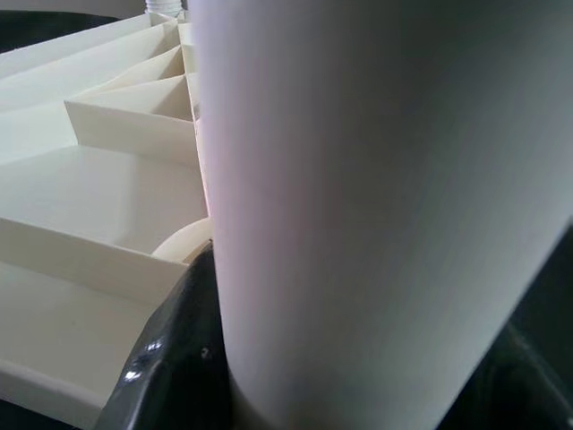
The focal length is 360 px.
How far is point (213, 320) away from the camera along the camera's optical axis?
0.060 m

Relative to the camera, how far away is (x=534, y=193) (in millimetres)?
49

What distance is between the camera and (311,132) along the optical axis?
0.156ft

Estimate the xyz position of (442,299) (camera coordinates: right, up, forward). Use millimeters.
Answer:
(24, -14, 56)

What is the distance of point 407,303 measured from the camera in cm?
5.6

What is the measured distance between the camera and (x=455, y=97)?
0.139 feet

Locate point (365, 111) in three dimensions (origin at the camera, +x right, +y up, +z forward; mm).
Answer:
(10, 12, 45)

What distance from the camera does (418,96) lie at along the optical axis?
0.140 ft

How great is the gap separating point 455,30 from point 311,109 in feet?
0.060

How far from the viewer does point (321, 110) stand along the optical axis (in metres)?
0.046

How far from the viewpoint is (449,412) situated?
2.40 inches

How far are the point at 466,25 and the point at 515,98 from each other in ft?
0.035

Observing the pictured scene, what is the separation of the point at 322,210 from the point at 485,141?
0.023 metres

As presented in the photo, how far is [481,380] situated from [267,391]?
3.6cm

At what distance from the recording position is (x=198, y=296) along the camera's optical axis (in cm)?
6.3

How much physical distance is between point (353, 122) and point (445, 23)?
14 millimetres

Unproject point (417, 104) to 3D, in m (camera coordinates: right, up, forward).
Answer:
(0.016, 0.013, 0.043)
